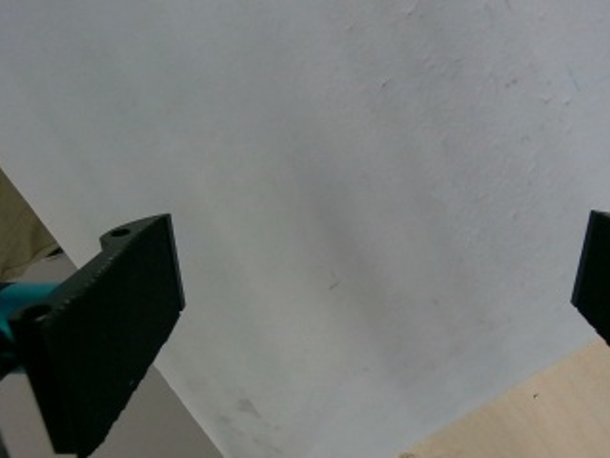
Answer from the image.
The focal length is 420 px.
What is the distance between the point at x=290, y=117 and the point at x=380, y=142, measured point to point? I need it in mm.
That's roughly 43 millimeters.

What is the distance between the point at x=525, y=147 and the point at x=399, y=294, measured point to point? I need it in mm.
That's roughly 94 millimeters.

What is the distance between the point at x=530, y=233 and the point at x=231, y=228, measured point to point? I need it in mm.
That's roughly 148 millimeters.

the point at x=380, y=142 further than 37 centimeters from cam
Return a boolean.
false

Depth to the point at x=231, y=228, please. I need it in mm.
The camera is 201 millimeters from the point at x=231, y=228.

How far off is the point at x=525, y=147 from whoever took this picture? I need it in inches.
Looks like 7.6 inches.

